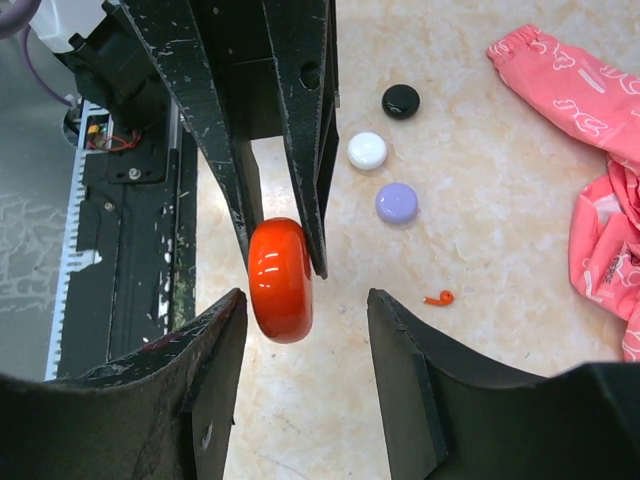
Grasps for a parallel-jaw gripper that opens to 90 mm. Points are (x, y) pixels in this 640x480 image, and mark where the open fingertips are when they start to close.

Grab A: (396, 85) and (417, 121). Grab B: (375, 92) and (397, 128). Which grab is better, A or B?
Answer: A

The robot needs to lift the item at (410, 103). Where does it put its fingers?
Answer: [[374, 98], [425, 112]]

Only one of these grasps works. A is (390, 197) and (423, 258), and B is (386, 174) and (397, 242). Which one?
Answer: B

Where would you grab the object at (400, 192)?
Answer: [[367, 195], [422, 219]]

